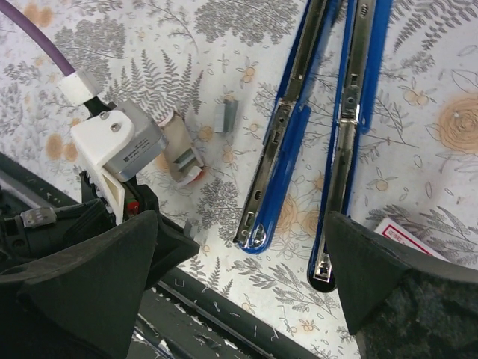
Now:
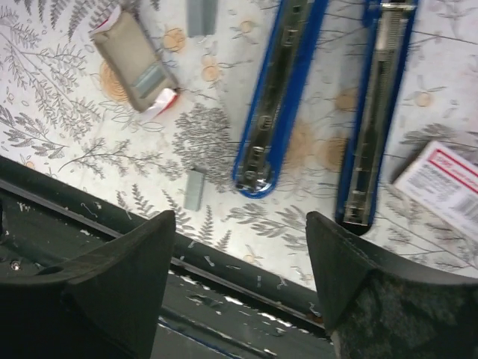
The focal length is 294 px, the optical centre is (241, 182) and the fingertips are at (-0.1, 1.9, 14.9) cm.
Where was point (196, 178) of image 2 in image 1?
[211, 234]
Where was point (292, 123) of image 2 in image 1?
[283, 196]
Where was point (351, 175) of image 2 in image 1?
[319, 238]
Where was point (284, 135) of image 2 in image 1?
[275, 205]
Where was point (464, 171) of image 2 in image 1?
[412, 245]
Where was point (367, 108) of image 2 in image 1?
[331, 186]
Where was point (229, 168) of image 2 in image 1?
[235, 228]
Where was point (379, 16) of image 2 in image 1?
[338, 126]
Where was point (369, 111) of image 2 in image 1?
[333, 187]
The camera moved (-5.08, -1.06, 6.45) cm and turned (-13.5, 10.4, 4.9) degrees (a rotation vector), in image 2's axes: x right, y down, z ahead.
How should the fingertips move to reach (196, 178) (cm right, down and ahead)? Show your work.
Same point in image 1: (211, 234)
Lens distortion: small
Without the rotation = (211, 234) rotated by (13.5, -10.4, -4.9) degrees = (158, 169)
Shift in x = 158 − 196 = -38 px
Pixels from centre = 158 − 241 = -83 px
Depth = (focal length × move right − pixels from centre × move ahead) ÷ shift = (294 × (-5.08) − (-83) × 6.45) ÷ (-38) = (-1493.52 − (-535.35)) ÷ (-38) = -958.17 ÷ (-38) = 25.2 cm
Right of the camera = (x − centre x) × depth ÷ focal length = (196 − 241) × 25.2 ÷ 294 = -3.9 cm
Down from the camera = (y − centre y) × depth ÷ focal length = (178 − 182) × 25.2 ÷ 294 = -0.3 cm
From the fingertips = (right, down, depth) − fingertips = (-3.9, -0.3, 25.2) − (-0.1, 1.9, 14.9) = (-3.8, -2.2, 10.3) cm
Would closing now pinch that exact spot? no
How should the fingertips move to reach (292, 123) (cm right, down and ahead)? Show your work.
Same point in image 1: (283, 196)
Lens distortion: small
Without the rotation = (283, 196) rotated by (13.5, -10.4, -4.9) degrees = (227, 125)
Shift in x = 227 − 292 = -65 px
Pixels from centre = 227 − 241 = -14 px
Depth = (focal length × move right − pixels from centre × move ahead) ÷ shift = (294 × (-5.08) − (-14) × 6.45) ÷ (-65) = (-1493.52 − (-90.3)) ÷ (-65) = -1403.22 ÷ (-65) = 21.6 cm
Right of the camera = (x − centre x) × depth ÷ focal length = (292 − 241) × 21.6 ÷ 294 = 3.7 cm
Down from the camera = (y − centre y) × depth ÷ focal length = (123 − 182) × 21.6 ÷ 294 = -4.3 cm
From the fingertips = (right, down, depth) − fingertips = (3.7, -4.3, 21.6) − (-0.1, 1.9, 14.9) = (3.8, -6.2, 6.7) cm
Would closing now pinch that exact spot? no
